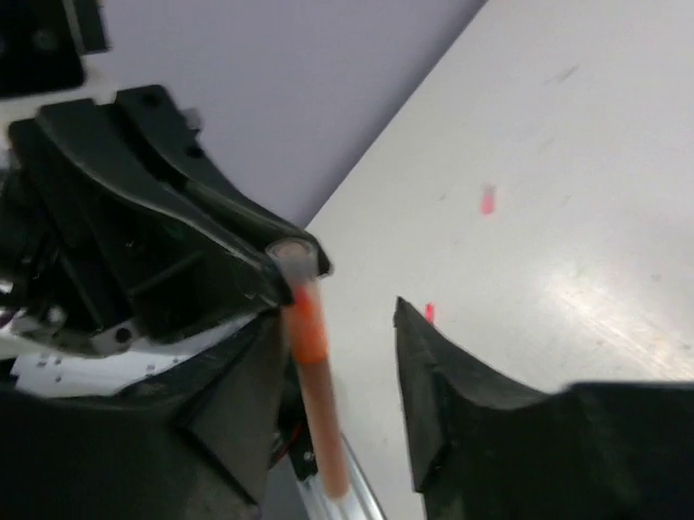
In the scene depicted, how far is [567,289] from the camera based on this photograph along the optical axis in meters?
0.424

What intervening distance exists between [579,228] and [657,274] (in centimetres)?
8.8

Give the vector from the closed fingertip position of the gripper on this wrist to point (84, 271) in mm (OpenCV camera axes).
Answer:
(-103, -13, 20)

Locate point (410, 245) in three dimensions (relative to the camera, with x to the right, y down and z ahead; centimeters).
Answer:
(7.6, -1.7, 59.3)

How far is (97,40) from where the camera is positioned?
7.27 inches

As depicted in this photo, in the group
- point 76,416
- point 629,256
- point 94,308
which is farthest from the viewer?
point 629,256

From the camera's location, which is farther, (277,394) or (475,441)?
(277,394)

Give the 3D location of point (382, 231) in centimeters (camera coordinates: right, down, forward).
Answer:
(4.0, -4.0, 64.3)

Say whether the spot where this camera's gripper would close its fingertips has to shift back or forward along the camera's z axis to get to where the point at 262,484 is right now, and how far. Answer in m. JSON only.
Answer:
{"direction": "back", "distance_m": 0.031}

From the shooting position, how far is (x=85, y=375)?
1.457 ft

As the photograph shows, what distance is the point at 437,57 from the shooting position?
0.753 m

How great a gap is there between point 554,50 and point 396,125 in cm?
26.3

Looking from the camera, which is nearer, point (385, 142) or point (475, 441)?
point (475, 441)

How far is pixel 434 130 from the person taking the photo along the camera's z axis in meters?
0.660

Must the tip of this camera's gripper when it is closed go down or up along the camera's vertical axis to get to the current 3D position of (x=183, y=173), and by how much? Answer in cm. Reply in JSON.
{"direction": "up", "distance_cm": 4.9}

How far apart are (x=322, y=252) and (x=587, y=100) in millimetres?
503

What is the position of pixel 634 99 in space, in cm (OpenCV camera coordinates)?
(30.5, -17.4, 46.1)

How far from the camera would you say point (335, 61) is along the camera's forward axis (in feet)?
2.233

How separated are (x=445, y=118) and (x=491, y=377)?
0.630 metres

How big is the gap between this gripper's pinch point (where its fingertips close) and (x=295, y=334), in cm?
2.3

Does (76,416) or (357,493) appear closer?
(76,416)

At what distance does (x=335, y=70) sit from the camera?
0.688 m

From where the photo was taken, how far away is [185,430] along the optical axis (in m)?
0.065

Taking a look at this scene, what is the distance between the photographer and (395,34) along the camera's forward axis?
0.700m

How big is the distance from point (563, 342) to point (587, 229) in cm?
12.2

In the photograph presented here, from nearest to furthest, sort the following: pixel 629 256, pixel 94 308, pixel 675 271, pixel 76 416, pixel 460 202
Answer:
pixel 76 416
pixel 94 308
pixel 675 271
pixel 629 256
pixel 460 202

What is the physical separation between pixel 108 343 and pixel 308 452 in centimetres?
42.5
